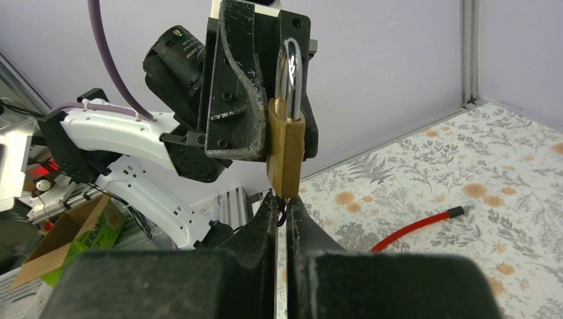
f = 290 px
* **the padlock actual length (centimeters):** 6.0
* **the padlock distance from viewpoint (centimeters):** 10.4
